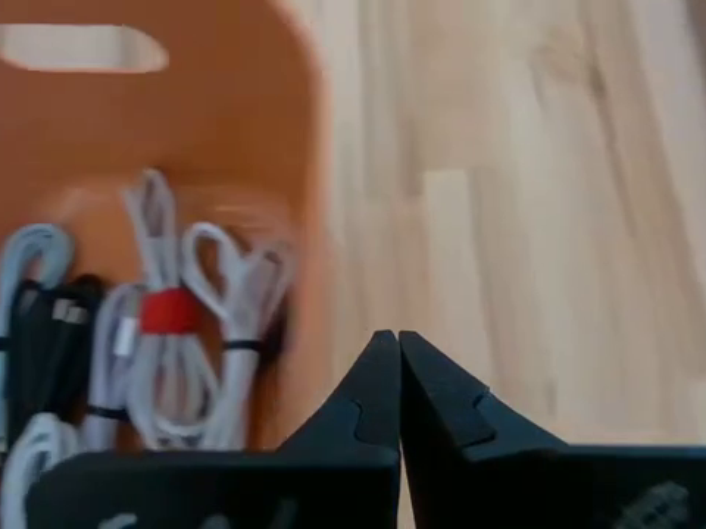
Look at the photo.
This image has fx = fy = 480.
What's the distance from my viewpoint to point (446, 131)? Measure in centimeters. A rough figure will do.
Estimated at 24 centimetres.

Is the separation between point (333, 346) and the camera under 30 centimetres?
yes

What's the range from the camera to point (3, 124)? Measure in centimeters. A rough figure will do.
It's 19 centimetres away.

